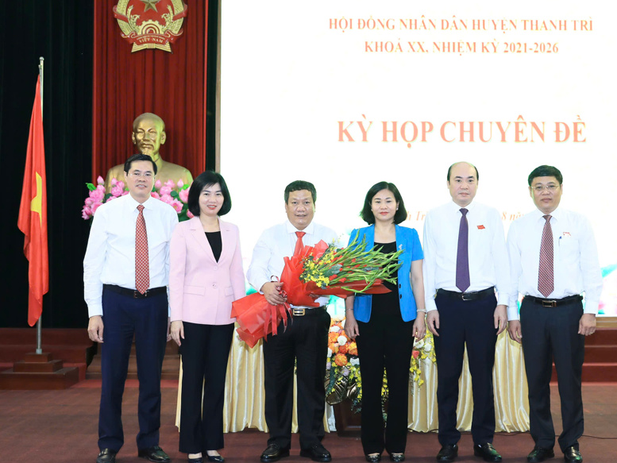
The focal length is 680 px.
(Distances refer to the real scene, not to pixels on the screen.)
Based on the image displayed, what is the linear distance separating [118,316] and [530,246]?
5.99 ft

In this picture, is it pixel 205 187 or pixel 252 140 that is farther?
pixel 252 140

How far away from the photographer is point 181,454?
3130 mm

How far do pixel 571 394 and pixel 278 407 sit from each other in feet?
4.21

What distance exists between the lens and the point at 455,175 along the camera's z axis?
10.0 ft

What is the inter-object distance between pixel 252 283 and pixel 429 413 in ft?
4.28

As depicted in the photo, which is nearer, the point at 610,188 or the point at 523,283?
the point at 523,283

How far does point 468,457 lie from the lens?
3.05m

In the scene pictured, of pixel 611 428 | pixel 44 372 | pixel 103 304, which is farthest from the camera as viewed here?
pixel 44 372

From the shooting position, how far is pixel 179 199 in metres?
4.65

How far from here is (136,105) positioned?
6.06 metres

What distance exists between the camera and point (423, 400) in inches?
142

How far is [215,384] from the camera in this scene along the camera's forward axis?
116 inches

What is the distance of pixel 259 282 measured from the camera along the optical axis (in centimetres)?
295

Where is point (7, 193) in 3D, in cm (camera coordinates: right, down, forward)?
(-276, -35, 632)

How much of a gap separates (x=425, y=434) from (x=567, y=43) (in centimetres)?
386

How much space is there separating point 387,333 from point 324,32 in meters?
3.71

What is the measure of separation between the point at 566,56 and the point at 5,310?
551 centimetres

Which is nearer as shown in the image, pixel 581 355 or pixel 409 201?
pixel 581 355

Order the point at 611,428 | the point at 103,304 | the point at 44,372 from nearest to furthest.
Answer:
the point at 103,304, the point at 611,428, the point at 44,372

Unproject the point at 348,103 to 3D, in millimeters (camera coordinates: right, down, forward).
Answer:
(353, -1113, 5904)

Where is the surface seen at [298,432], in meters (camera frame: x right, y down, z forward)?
(-0.05, 0.98, 3.31)

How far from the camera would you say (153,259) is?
296 cm
